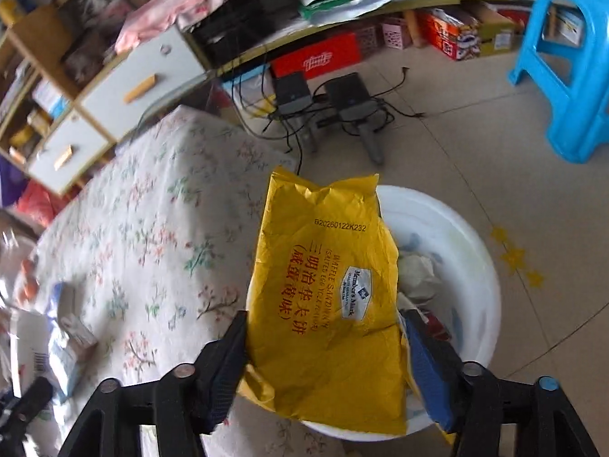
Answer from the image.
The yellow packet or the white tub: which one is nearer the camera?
The yellow packet
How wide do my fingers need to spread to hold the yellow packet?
Around 6.1 centimetres
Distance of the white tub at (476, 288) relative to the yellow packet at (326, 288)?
Around 12.9 centimetres
